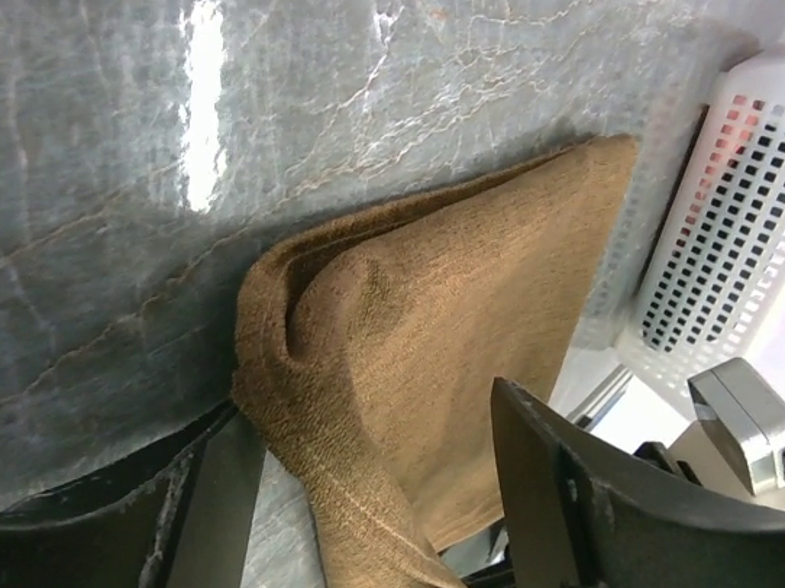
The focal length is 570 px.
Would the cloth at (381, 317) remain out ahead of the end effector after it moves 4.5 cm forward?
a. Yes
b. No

b

